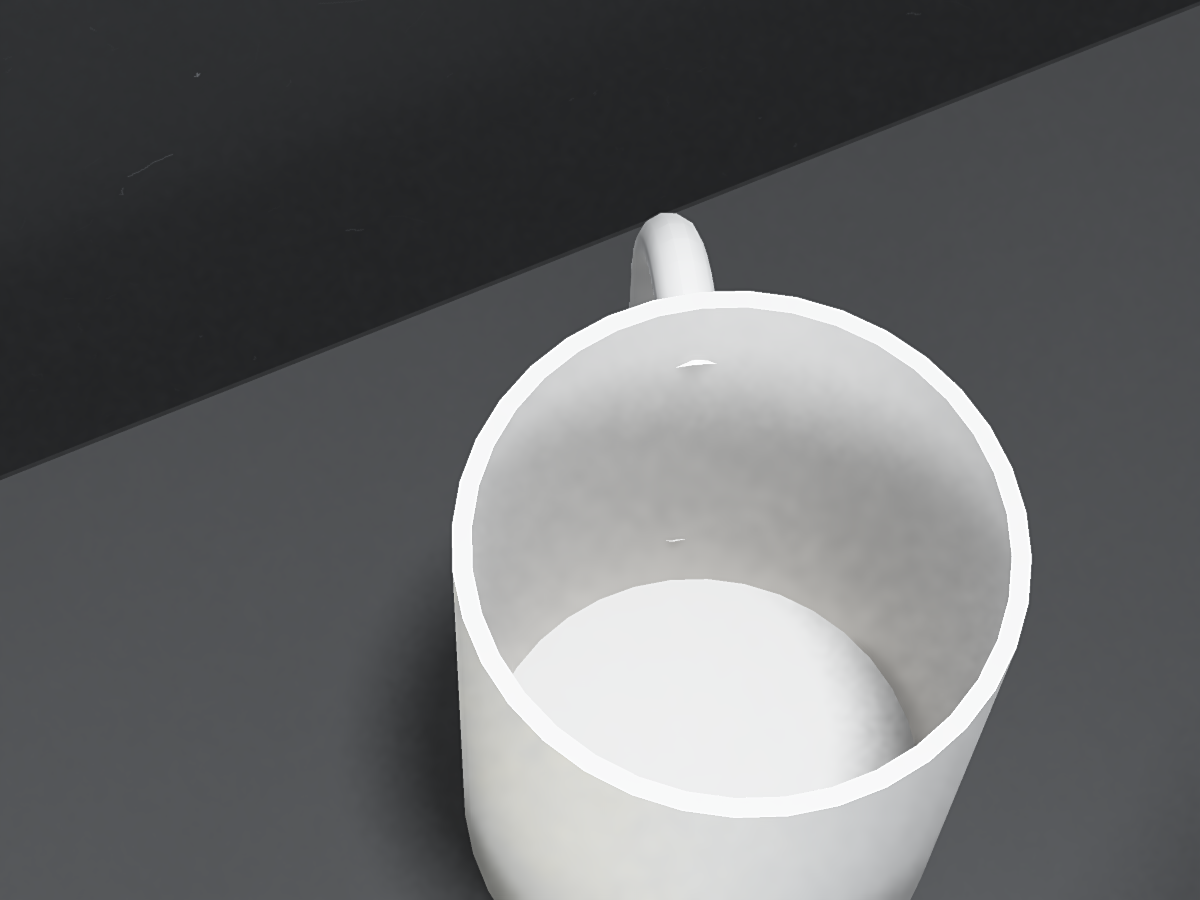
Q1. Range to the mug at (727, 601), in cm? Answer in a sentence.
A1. The camera is 52.2 centimeters from the mug at (727, 601).

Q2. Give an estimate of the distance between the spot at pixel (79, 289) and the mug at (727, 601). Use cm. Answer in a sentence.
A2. My estimate is 18.7 centimeters.

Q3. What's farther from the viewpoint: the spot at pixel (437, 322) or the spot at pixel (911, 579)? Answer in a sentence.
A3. It's the spot at pixel (437, 322).

